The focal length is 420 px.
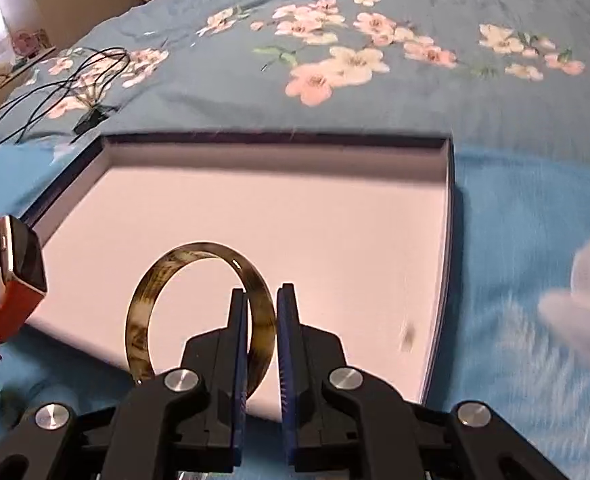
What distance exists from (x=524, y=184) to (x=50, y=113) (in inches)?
34.02

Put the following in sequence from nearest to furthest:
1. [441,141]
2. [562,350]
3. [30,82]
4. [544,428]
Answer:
[544,428], [562,350], [441,141], [30,82]

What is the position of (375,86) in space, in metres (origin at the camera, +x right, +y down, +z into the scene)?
(0.100, -0.184, 0.477)

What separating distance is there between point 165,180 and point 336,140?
141 millimetres

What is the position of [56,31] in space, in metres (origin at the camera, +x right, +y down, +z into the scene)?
(-1.436, -1.244, 1.982)

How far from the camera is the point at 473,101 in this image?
1.423 ft

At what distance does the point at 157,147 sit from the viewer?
328 millimetres

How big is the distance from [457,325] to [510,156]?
0.131m

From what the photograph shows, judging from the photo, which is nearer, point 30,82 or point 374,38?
point 374,38

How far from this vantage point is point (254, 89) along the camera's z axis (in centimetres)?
50.8

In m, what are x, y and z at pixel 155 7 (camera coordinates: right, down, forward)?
(-0.444, -0.748, 1.136)

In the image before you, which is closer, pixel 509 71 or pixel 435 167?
pixel 435 167

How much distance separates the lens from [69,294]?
0.822ft

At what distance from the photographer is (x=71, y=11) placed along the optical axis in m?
2.032

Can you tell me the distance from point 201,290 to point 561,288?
0.202 m

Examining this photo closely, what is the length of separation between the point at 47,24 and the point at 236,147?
2.452 m

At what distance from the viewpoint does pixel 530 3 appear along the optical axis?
0.714 meters

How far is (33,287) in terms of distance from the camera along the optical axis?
0.151 meters

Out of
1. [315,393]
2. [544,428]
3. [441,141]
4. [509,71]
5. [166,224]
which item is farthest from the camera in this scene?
[509,71]

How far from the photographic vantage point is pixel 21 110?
0.795 meters

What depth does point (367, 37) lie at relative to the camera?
1.926ft

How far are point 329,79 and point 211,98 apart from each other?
0.158m

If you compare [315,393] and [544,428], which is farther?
[544,428]
